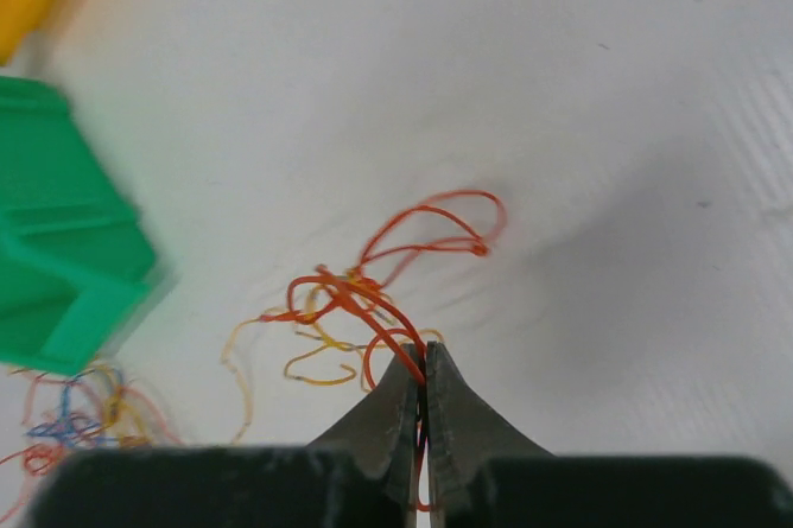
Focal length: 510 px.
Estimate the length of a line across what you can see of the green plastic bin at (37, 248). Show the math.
Real size: about 19.0 cm
Edges: (39, 83), (39, 369)
Apparent size = 369 - 83 = 286 px
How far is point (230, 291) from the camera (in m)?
0.314
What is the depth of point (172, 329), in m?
0.347
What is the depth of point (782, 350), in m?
0.189
